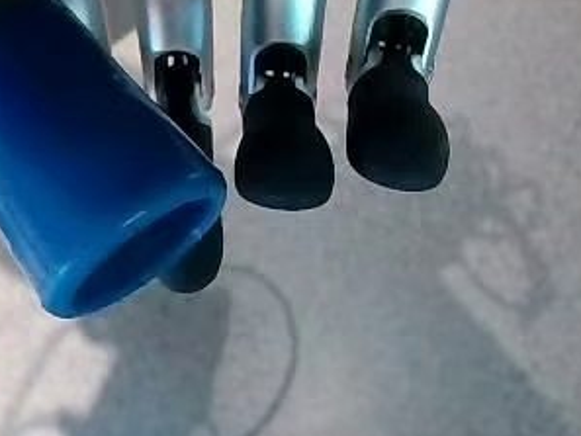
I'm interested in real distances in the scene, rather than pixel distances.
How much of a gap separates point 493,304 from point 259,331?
0.152 metres

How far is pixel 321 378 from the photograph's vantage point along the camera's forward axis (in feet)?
1.307

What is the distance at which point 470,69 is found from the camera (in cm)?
46.5

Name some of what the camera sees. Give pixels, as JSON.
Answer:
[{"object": "blue grip", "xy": [79, 190]}]

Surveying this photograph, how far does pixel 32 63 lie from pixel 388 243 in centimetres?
36.7

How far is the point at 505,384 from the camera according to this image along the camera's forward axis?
408 mm

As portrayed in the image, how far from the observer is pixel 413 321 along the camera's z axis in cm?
41.4

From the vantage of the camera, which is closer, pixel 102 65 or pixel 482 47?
pixel 102 65

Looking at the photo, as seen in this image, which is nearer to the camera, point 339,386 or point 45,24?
point 45,24

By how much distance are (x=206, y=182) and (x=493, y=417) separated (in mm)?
370

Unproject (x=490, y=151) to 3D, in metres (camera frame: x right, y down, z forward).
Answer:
(0.135, -0.046, 0.450)

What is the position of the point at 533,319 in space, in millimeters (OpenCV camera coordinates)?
(151, 64, 421)

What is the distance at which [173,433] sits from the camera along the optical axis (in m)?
0.380

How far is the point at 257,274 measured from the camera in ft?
1.351

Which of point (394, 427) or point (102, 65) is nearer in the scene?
point (102, 65)

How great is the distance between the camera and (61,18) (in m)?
0.082

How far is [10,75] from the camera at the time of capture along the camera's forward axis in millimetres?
73

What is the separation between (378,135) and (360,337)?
0.302 metres
